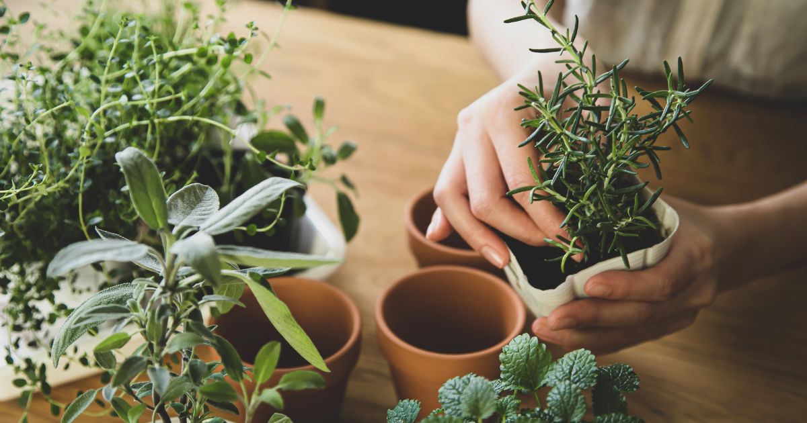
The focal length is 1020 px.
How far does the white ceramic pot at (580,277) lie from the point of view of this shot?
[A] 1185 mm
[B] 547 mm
B
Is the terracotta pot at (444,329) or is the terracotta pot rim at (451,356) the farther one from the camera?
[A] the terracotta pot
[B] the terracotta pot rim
A
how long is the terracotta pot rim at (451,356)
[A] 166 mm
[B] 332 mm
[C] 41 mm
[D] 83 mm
D
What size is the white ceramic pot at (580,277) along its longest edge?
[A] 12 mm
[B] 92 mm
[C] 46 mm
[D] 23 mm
B
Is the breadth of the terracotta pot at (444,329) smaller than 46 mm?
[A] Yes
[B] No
B
